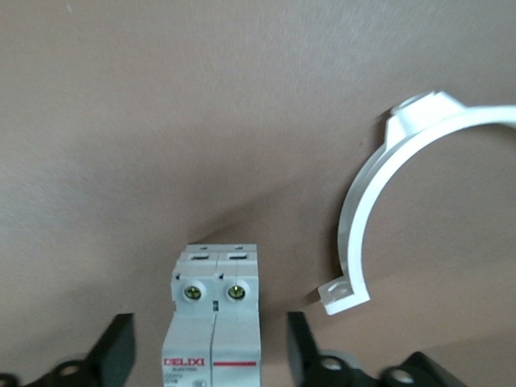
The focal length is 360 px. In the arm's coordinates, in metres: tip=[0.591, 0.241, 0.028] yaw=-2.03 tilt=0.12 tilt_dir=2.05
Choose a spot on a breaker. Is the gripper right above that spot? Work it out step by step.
Breaker: pixel (214, 344)
Spot straight below the gripper: (209, 326)
Gap right in the image: about 0.007 m
Gap up in the image: about 0.013 m (as if seen from straight overhead; perspective puts the point's pixel below the landing spot)
Image right, in the arm's axes = (cos(yaw), sin(yaw)) = (cos(-2.03), sin(-2.03)) = (-0.443, -0.896)
Image up, in the arm's axes = (-sin(yaw), cos(yaw)) = (0.896, -0.443)
Move = gap right * image right + gap up * image up = 0.007 * (-0.443, -0.896) + 0.013 * (0.896, -0.443) = (0.009, -0.012) m
Goal = tip + move = (0.591, 0.241) + (0.009, -0.012) = (0.600, 0.229) m
Length of the move = sqrt(0.009^2 + (-0.012)^2) = 0.015 m
Lined up (within 0.02 m)? 0.015 < 0.02, so yes
